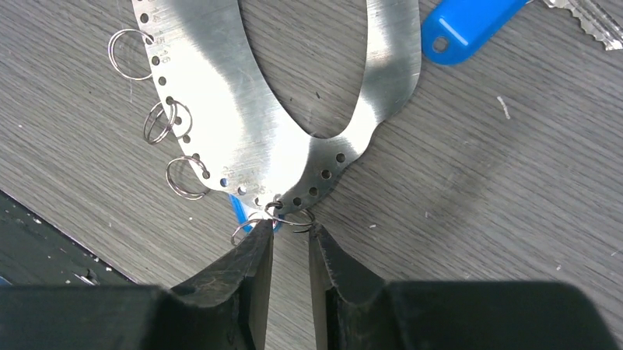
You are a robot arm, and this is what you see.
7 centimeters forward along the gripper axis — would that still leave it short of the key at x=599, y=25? no
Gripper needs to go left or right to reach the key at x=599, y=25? Right, that's it.
